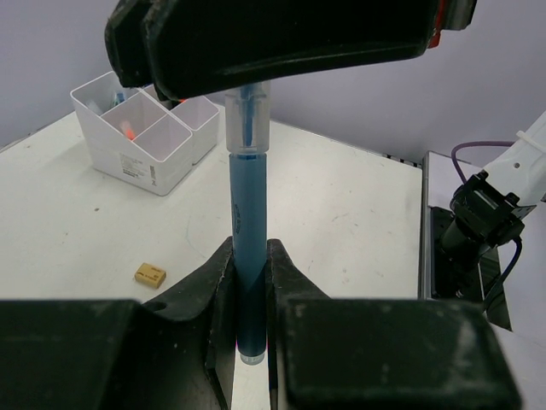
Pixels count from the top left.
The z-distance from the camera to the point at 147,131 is 50.6 cm.
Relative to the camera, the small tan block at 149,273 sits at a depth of 42.2 cm.
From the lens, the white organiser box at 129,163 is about 51.0 cm away.
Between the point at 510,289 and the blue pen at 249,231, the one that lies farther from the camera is the point at 510,289.
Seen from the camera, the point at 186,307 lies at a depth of 7.4 cm.
